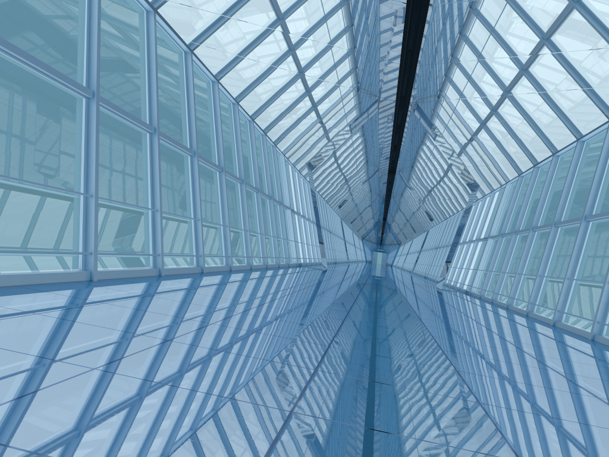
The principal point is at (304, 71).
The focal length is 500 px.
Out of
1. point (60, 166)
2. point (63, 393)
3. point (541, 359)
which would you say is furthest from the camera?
point (60, 166)

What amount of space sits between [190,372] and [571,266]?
33.8 ft

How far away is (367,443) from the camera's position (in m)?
2.08

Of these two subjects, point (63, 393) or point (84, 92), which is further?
point (84, 92)

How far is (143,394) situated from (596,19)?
643 cm

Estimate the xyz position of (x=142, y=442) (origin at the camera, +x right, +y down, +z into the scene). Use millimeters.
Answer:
(-567, 1296, 1760)

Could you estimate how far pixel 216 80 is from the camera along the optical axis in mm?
13033

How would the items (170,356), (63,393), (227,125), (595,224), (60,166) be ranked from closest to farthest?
(63,393), (170,356), (595,224), (227,125), (60,166)

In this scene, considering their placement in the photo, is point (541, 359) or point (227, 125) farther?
point (227, 125)

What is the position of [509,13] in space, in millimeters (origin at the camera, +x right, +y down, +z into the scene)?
(2491, -706, 6123)

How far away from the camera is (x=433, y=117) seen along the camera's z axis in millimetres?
10545

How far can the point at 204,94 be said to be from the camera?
35.4m

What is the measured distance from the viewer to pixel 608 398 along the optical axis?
379 cm

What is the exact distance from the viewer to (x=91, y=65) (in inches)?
272

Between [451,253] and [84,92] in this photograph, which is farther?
[451,253]

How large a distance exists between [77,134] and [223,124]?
13.3 m

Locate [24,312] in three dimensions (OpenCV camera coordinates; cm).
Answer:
(-198, 171, 356)

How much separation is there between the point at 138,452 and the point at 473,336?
18.7ft

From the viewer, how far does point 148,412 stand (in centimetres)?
205

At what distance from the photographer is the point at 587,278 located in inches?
965

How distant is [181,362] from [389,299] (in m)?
8.31

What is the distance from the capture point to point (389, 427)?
7.65ft

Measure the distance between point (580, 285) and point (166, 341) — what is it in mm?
26650
